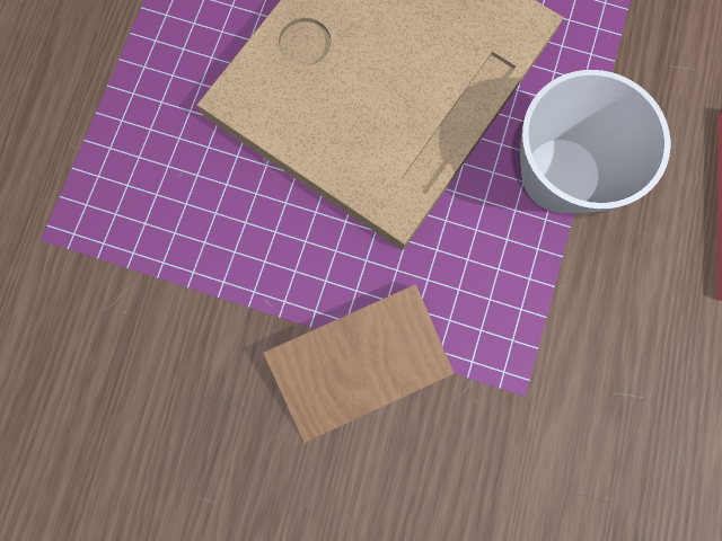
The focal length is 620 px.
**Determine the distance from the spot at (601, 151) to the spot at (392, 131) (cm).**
12 centimetres

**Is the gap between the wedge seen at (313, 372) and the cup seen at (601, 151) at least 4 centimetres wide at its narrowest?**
yep

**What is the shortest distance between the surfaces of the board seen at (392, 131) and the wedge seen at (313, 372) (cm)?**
2 centimetres

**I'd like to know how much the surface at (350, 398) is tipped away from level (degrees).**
15°

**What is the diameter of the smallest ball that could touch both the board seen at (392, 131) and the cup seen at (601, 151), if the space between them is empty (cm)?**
2 centimetres

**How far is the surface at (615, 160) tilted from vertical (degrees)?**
16°

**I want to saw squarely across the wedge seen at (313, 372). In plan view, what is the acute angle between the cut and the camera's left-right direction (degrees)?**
65°

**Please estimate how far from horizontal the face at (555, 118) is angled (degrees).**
75°

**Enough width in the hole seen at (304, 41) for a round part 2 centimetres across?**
yep

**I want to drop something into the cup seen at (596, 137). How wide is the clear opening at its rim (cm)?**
7 centimetres

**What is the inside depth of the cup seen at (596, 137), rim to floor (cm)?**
5 centimetres

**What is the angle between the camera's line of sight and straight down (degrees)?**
11°

